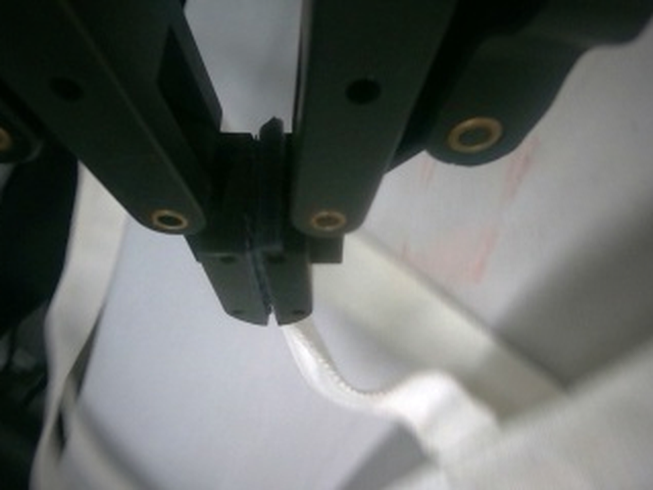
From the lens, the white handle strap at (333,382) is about 13.1 cm away.
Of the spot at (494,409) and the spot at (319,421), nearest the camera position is the spot at (494,409).
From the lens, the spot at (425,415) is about 13.1 cm away.
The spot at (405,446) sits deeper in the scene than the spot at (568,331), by 2.6 cm.
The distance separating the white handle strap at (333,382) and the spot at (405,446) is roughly 4.6 cm.
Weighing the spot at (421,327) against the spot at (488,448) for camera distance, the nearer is the spot at (488,448).
